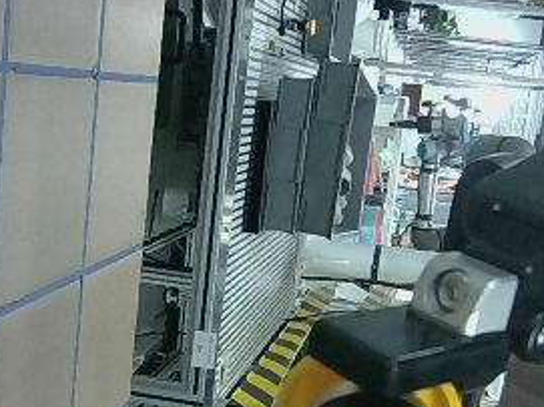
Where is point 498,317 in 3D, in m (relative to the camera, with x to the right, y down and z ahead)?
(0.046, 0.023, 0.186)

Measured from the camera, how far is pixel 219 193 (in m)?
1.876

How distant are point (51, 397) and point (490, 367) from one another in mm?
979

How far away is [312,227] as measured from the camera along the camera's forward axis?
2.132 m

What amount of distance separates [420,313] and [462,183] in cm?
4.5

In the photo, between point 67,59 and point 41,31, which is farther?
point 67,59

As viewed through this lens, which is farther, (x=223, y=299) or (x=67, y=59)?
(x=223, y=299)

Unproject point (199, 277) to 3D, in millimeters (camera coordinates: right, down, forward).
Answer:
(-151, 156, 1945)

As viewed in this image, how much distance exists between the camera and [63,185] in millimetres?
1045

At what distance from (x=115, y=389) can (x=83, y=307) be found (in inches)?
8.53

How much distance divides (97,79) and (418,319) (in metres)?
0.967

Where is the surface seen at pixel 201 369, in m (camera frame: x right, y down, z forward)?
(-0.152, 0.361, 2.003)

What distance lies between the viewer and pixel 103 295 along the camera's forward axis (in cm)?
122.3

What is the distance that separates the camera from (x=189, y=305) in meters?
1.970

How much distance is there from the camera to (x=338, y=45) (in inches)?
94.40

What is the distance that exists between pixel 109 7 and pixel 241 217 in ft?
3.213

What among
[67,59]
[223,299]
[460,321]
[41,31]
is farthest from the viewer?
[223,299]

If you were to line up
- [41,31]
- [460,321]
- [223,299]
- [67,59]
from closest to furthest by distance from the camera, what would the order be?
1. [460,321]
2. [41,31]
3. [67,59]
4. [223,299]

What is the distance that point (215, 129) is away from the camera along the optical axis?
73.24 inches

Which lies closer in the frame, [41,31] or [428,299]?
[428,299]

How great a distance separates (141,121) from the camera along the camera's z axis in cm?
128.8

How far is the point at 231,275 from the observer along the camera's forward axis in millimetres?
2025
